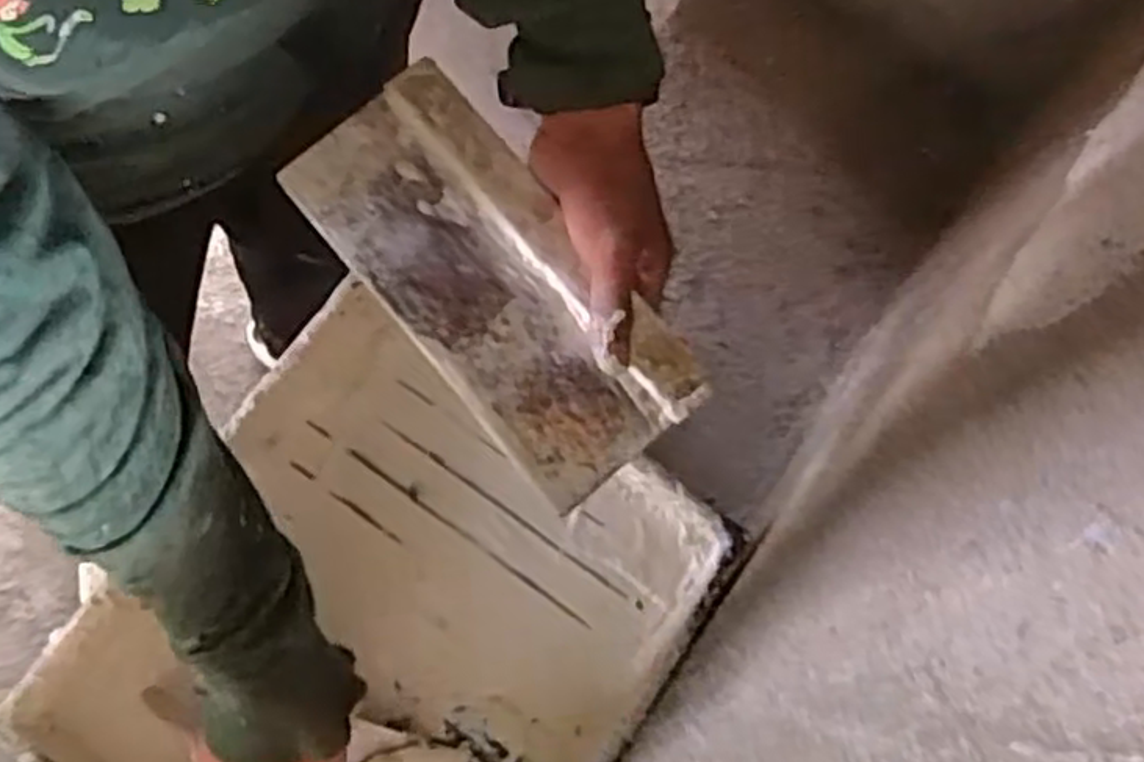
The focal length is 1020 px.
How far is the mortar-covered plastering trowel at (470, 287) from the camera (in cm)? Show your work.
Edges: (351, 117), (640, 457)
True size ≈ 24.4 cm
Size in the image = √((640 - 351)² + (457 - 117)²) = 446 px
Distance from the camera = focal length × true size / size in the image = 1020 × 24.4 / 446 = 55.8 cm
